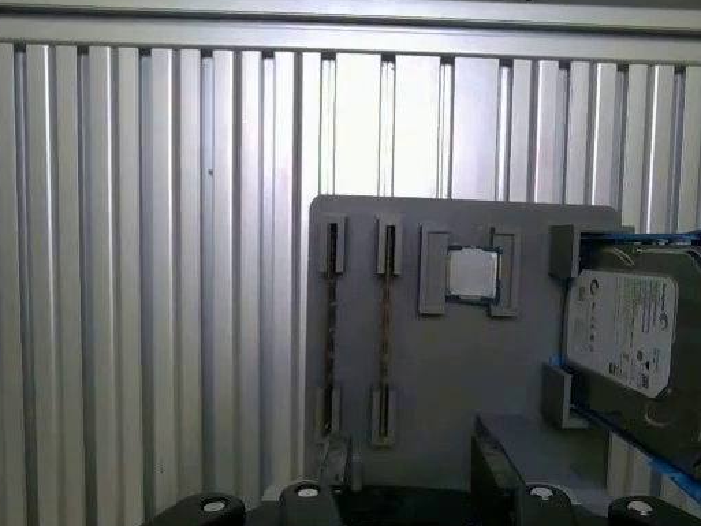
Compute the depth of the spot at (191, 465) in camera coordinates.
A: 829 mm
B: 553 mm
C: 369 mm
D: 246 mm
C
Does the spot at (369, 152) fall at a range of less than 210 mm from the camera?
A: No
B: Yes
A
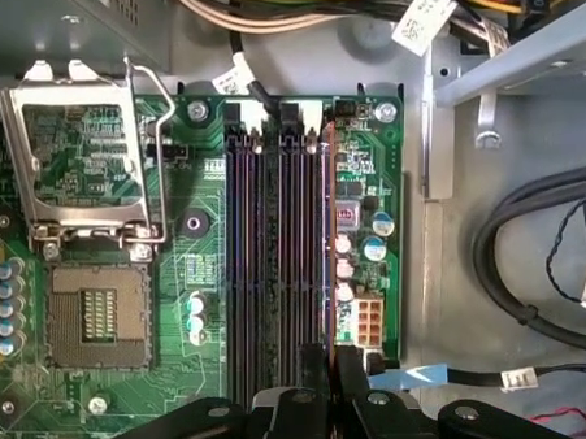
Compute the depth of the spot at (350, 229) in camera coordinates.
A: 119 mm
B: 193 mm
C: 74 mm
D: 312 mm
B
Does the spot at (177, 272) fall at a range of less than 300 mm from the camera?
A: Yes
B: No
A
